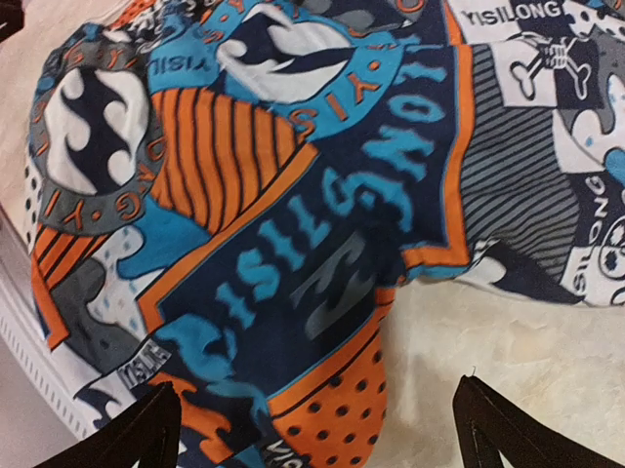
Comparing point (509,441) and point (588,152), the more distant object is point (588,152).
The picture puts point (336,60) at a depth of 18.0 cm.
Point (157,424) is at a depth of 7.7 cm.
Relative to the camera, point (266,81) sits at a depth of 18.7 cm.
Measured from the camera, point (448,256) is 17.7 cm away.
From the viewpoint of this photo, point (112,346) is 17.8 cm away.
